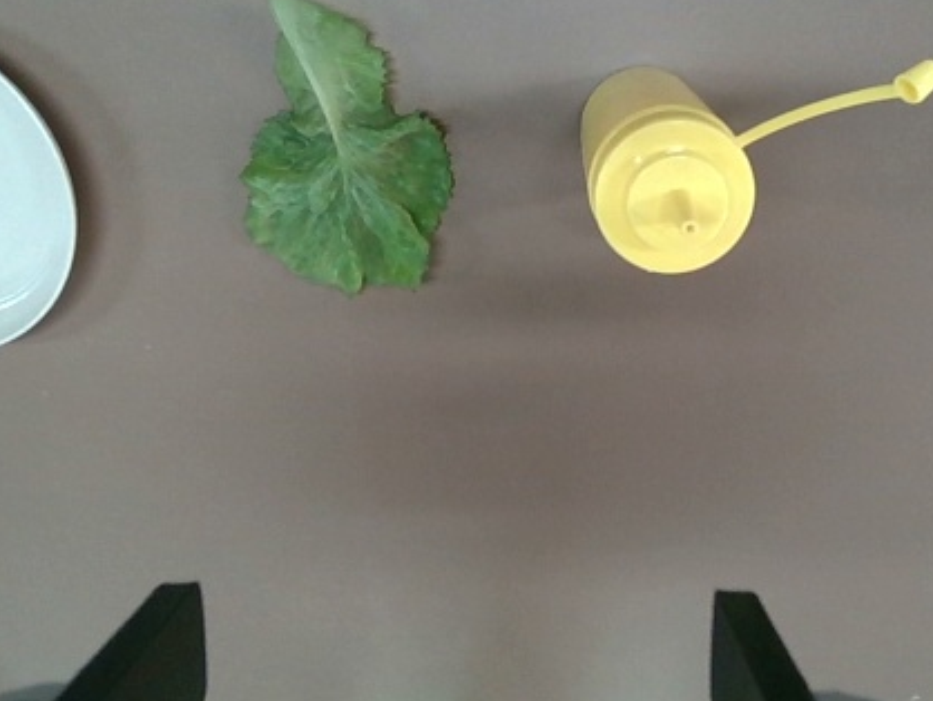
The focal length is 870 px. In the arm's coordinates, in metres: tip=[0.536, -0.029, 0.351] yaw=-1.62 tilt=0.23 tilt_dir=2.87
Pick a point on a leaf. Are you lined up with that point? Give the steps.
Leaf: pixel (347, 177)
Going straight down, the gripper lands at: (528, 192)
Gap right in the picture ≈ -0.100 m
Gap up in the picture ≈ 0.013 m
Picture right, in the arm's axes = (cos(yaw), sin(yaw)) = (cos(-1.62), sin(-1.62)) = (-0.049, -0.999)
Picture up, in the arm's axes = (-sin(yaw), cos(yaw)) = (0.999, -0.049)
Move = gap right × picture right + gap up × picture up = -0.100 × (-0.049, -0.999) + 0.013 × (0.999, -0.049) = (0.018, 0.099) m
New position = tip + move = (0.536, -0.029) + (0.018, 0.099) = (0.554, 0.070) m
Distance to move = √(0.018² + 0.099²) = 0.101 m
Lined up (within 0.02 m)? 0.101 ≥ 0.02, so no
